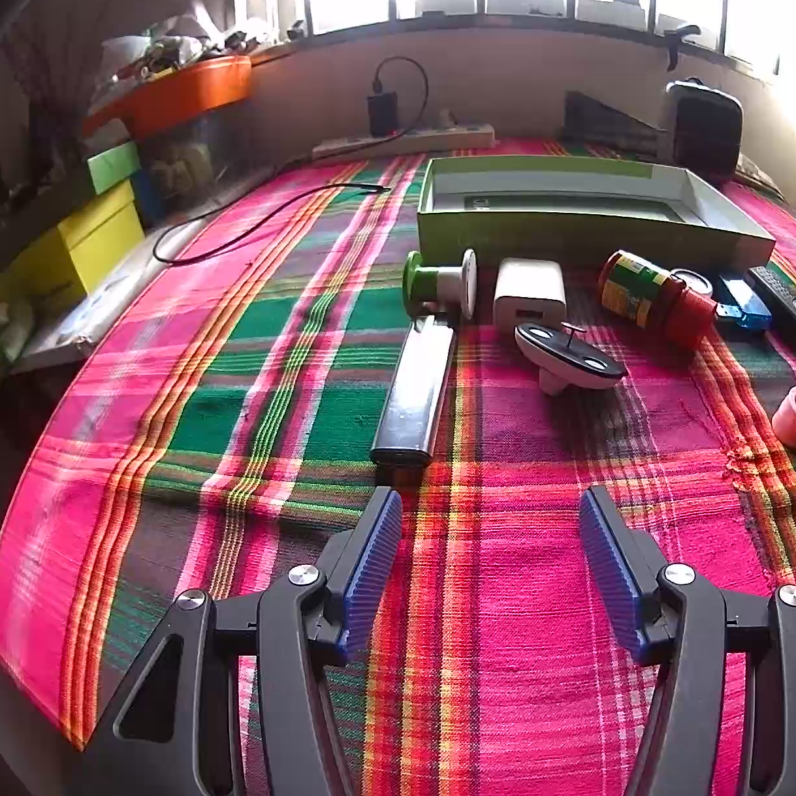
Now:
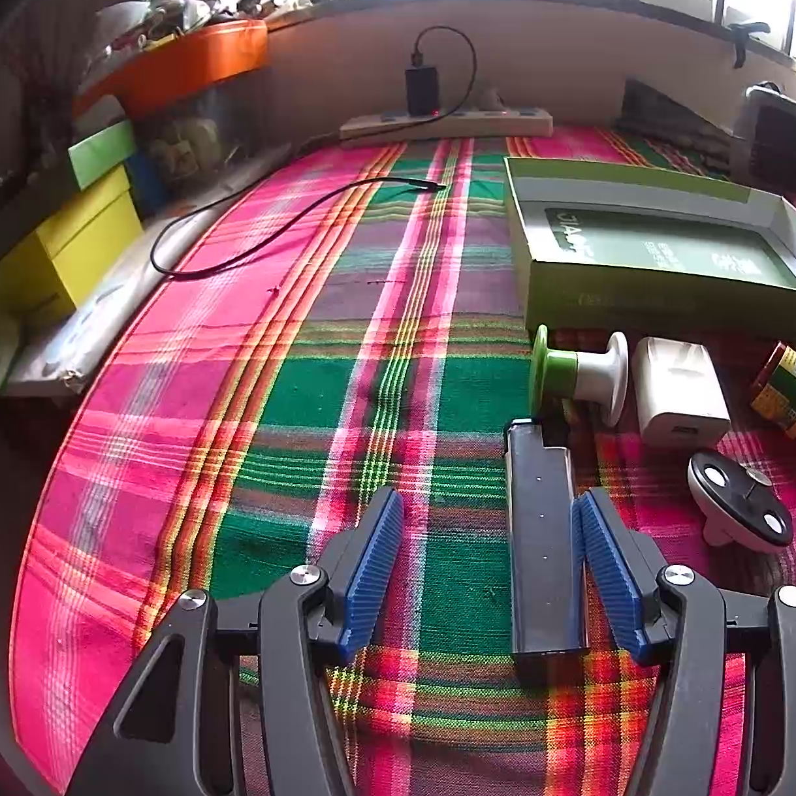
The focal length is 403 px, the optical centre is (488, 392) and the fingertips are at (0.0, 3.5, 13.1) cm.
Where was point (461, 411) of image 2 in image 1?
[366, 317]
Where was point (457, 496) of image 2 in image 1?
[350, 364]
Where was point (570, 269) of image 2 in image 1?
[447, 217]
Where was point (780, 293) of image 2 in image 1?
[645, 224]
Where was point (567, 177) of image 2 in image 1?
[488, 170]
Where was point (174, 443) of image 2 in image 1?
[165, 359]
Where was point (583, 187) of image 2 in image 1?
[501, 177]
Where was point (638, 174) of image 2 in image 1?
[554, 162]
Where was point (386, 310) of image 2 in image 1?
[327, 268]
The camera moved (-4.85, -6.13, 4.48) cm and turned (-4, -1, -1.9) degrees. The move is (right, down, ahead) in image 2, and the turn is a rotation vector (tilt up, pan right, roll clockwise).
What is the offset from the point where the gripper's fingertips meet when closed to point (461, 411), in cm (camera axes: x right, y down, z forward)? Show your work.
Match in image 1: (366, 317)
Lens distortion: small
Corrected for the turn = (366, 317) rotated by (4, 1, 1.9) degrees = (375, 284)
Disparity in y = 284 - 411 = -127 px
Pixels from centre = 284 - 392 = -108 px
Depth = (focal length * move down - pixels from centre * move ahead) / disparity = (403 * (-6.13) - (-108) * 4.48) / (-127) = (-2470.39 - (-483.84)) / (-127) = -1986.55 / (-127) = 15.6 cm
Right of the camera = (x - centre x) * depth / focal length = (461 - 488) * 15.6 / 403 = -1.0 cm
Down from the camera = (y - centre y) * depth / focal length = (411 - 392) * 15.6 / 403 = 0.7 cm
From the fingertips = (right, down, depth) - fingertips = (-1.0, 0.7, 15.6) - (0.0, 3.5, 13.1) = (-1.0, -2.8, 2.5) cm
Would the fingertips close on that exact spot? no
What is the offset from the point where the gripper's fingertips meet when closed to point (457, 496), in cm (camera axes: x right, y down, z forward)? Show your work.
Match in image 1: (350, 364)
Lens distortion: small
Corrected for the turn = (350, 364) rotated by (4, 1, 1.9) degrees = (358, 331)
Disparity in y = 331 - 496 = -165 px
Pixels from centre = 331 - 392 = -61 px
Depth = (focal length * move down - pixels from centre * move ahead) / disparity = (403 * (-6.13) - (-61) * 4.48) / (-165) = (-2470.39 - (-273.28)) / (-165) = -2197.11 / (-165) = 13.3 cm
Right of the camera = (x - centre x) * depth / focal length = (457 - 488) * 13.3 / 403 = -1.0 cm
Down from the camera = (y - centre y) * depth / focal length = (496 - 392) * 13.3 / 403 = 3.4 cm
From the fingertips = (right, down, depth) - fingertips = (-1.0, 3.4, 13.3) - (0.0, 3.5, 13.1) = (-1.0, -0.1, 0.2) cm
Would the fingertips close on that exact spot? yes
